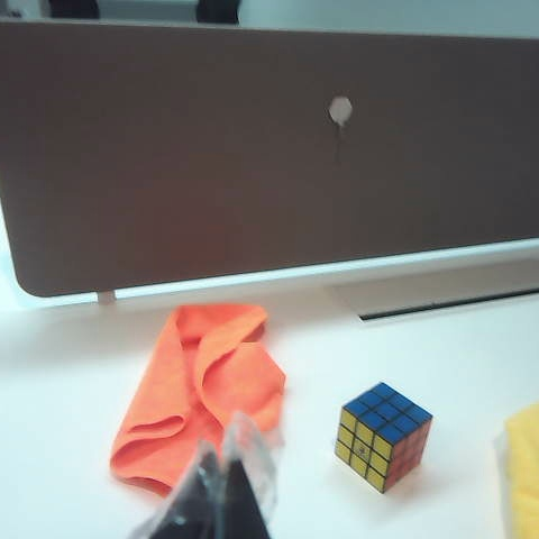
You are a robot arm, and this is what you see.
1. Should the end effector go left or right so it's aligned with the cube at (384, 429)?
right
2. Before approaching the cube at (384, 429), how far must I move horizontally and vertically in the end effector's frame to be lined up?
10.3 centimeters right / 24.7 centimeters down
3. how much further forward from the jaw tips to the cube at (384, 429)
roughly 24.9 centimeters
